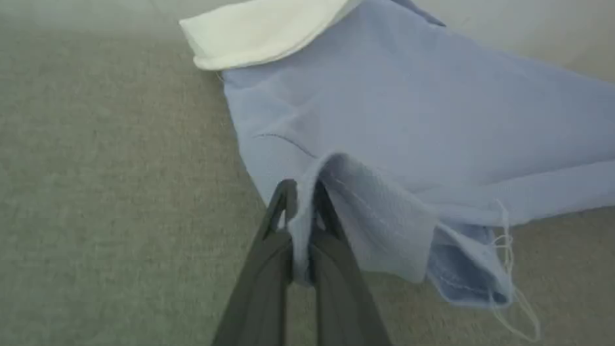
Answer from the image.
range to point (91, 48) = 20.9 centimetres
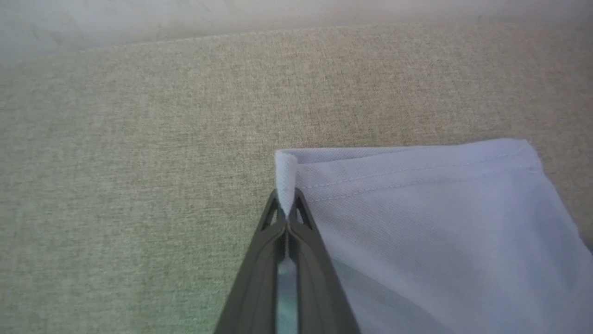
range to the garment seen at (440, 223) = 11.0 centimetres
